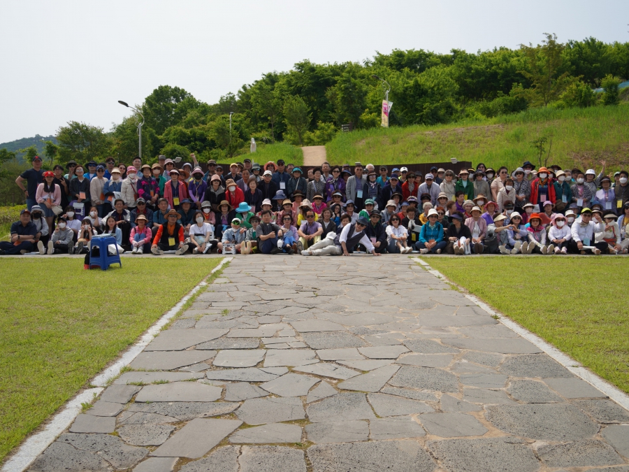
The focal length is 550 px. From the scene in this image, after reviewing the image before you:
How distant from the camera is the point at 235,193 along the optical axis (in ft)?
50.0

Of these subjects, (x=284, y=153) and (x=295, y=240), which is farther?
(x=284, y=153)

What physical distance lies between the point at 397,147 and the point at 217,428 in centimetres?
3389

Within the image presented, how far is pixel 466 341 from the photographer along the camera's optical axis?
573cm

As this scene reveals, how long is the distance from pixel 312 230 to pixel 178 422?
416 inches

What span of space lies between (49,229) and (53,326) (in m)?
9.51

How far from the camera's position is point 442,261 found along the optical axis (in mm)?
11933

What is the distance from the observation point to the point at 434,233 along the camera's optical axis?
1392 cm

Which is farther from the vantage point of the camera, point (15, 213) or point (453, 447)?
point (15, 213)

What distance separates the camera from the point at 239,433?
11.9 ft

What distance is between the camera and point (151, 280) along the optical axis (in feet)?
30.5

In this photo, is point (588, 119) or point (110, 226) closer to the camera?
point (110, 226)

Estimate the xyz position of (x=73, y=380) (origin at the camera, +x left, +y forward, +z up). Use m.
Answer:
(1.94, 4.52, -1.16)

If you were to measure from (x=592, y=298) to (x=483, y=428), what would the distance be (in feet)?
15.6

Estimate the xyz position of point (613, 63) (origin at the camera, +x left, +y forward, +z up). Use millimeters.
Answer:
(-33659, 61153, 19324)

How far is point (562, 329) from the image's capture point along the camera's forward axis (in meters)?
5.99

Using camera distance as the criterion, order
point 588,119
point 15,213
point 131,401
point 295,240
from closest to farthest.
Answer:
point 131,401
point 295,240
point 15,213
point 588,119

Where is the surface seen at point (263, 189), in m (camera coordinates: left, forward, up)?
(1.47, 15.85, 1.32)

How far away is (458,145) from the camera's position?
115ft

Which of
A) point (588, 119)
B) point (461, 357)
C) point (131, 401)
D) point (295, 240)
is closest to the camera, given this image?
point (131, 401)

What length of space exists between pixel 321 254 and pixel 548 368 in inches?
354

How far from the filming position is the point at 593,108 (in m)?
34.8

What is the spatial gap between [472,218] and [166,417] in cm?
1153
